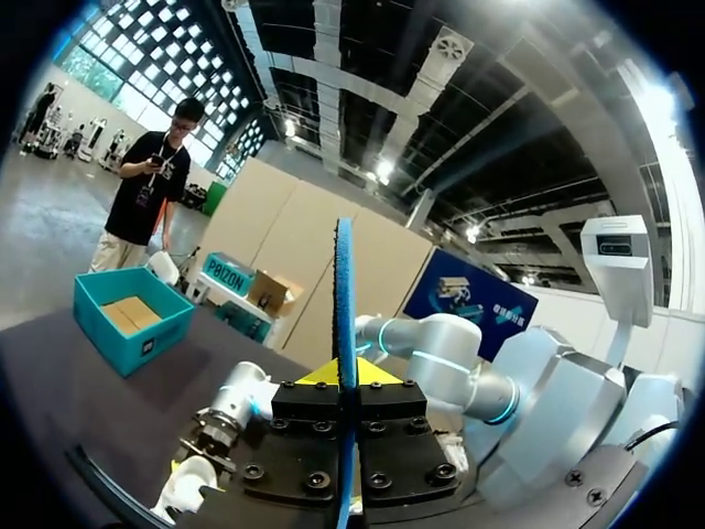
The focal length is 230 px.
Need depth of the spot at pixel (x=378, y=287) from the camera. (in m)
2.23 m
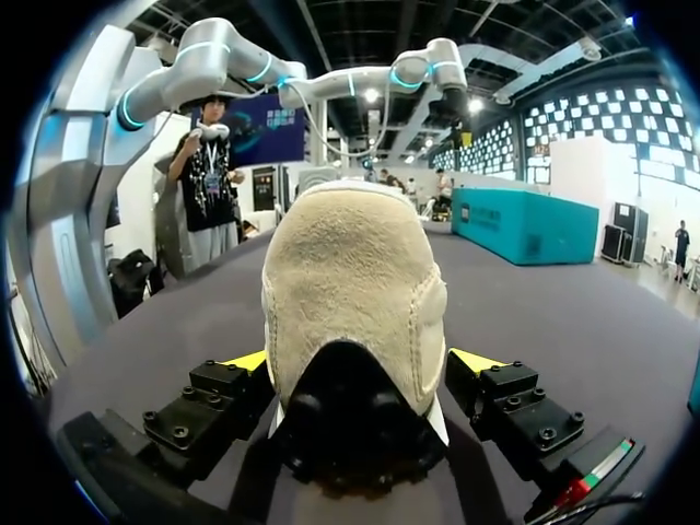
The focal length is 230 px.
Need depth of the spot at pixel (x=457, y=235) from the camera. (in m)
0.63 m
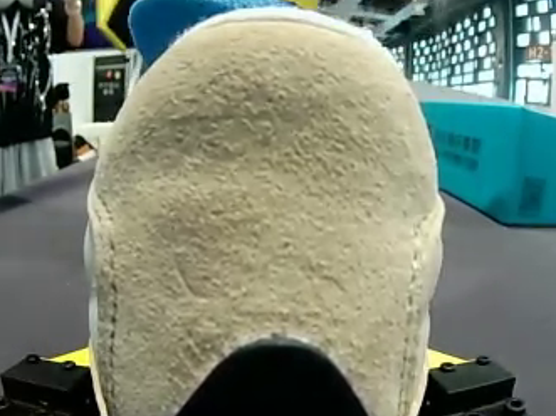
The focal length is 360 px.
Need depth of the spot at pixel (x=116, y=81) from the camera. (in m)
3.92 m
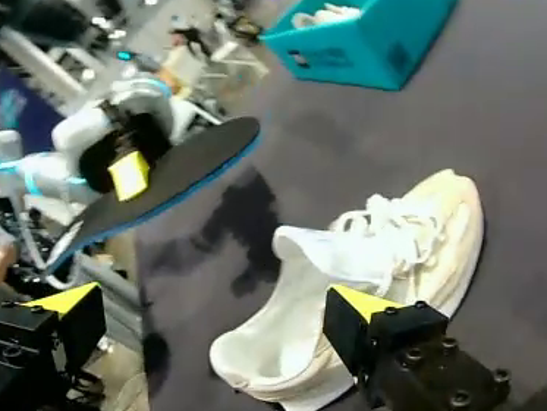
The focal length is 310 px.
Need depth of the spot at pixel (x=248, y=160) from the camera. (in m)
0.67 m
